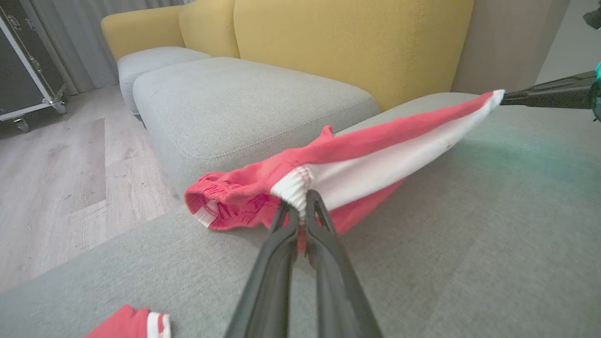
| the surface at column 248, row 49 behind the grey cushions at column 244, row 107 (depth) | 27.5 inches |
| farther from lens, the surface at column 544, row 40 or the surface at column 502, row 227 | the surface at column 544, row 40 |
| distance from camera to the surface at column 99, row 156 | 46.7 inches |
